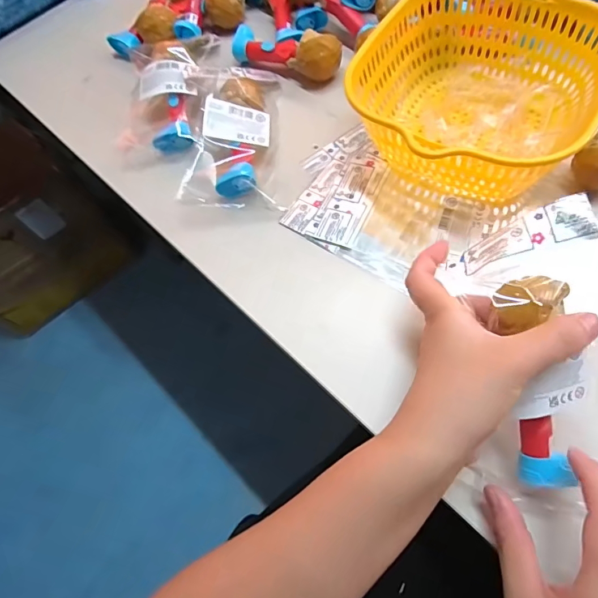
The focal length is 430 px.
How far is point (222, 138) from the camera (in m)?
0.41
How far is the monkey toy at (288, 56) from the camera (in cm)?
46.4
